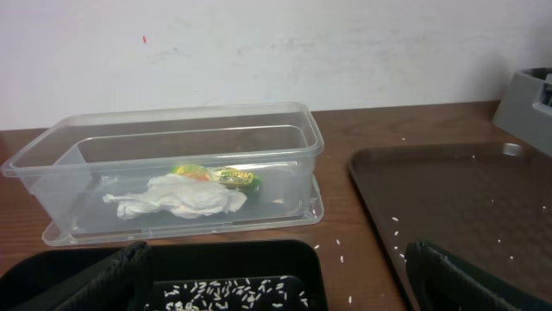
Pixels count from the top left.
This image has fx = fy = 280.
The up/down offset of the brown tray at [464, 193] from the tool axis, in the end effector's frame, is 5 in down.
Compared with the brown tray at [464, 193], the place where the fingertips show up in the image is lower.
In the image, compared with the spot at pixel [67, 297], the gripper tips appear higher.
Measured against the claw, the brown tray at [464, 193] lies right.
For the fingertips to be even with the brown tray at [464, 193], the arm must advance 9 in.
